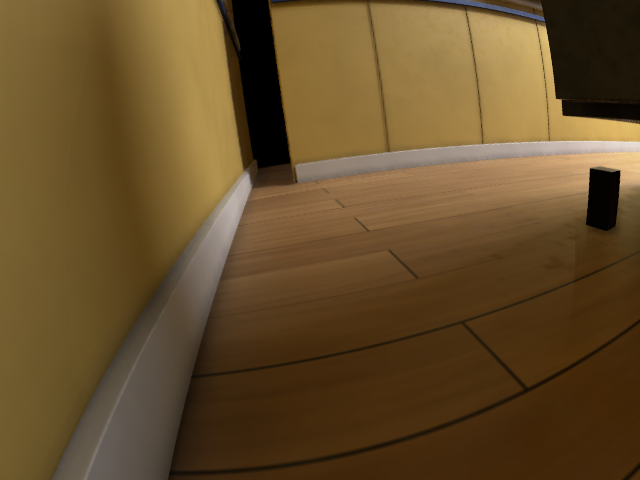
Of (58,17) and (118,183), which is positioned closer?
(58,17)

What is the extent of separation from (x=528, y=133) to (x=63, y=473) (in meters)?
2.296

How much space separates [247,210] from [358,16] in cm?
114.1

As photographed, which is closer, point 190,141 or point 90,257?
point 90,257

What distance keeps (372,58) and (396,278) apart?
4.482 ft

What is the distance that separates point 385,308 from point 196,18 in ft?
2.905

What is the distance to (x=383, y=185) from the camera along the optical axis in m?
1.227

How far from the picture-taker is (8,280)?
118mm

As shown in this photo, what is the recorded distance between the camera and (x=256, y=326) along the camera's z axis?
411 millimetres

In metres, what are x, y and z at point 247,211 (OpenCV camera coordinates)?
(-0.251, -0.099, 1.104)

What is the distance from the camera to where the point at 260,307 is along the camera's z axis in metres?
0.459

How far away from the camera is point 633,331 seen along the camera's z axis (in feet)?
0.797

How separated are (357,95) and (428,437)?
5.075 feet

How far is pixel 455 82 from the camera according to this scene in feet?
5.024

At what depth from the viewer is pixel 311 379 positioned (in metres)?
0.304

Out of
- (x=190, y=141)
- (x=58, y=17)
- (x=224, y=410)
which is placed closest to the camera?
(x=58, y=17)

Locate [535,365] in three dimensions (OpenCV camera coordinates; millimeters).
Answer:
(214, 125, 256)

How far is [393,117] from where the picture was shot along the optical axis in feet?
5.079

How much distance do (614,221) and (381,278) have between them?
57.2 centimetres

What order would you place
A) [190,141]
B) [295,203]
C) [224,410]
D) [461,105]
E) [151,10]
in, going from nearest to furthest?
[224,410], [151,10], [190,141], [295,203], [461,105]

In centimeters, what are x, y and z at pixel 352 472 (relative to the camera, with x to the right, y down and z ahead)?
(2.4, 17.2, 19.6)

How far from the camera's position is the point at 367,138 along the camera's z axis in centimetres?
156.3

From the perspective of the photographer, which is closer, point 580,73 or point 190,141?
point 580,73
